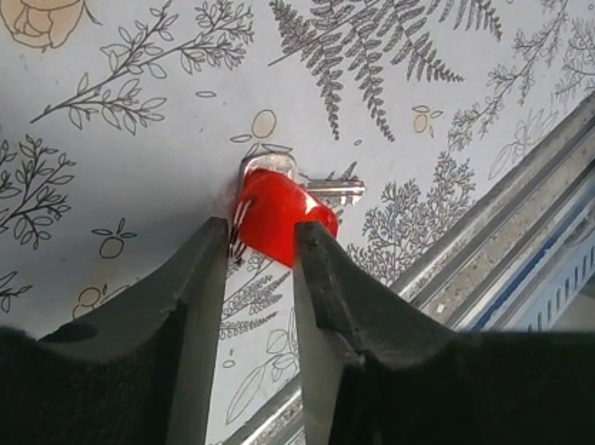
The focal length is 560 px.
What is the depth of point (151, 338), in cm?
7.0
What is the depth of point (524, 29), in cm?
23.3
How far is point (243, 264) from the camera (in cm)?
16.0
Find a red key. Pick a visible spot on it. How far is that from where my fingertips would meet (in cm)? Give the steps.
Where the fingertips would meet: pixel (256, 232), depth ~ 14.9 cm
Red key: pixel (274, 204), depth ~ 15.2 cm
Ahead = object depth - fingertip depth = 15.2 - 14.9 = 0.3 cm
Right of the fingertips ~ 0.5 cm
Down from the fingertips ~ -0.7 cm
Straight-line distance = sqrt(ahead**2 + right**2 + down**2) = sqrt(0.3**2 + 0.5**2 + (-0.7)**2) = 0.9 cm
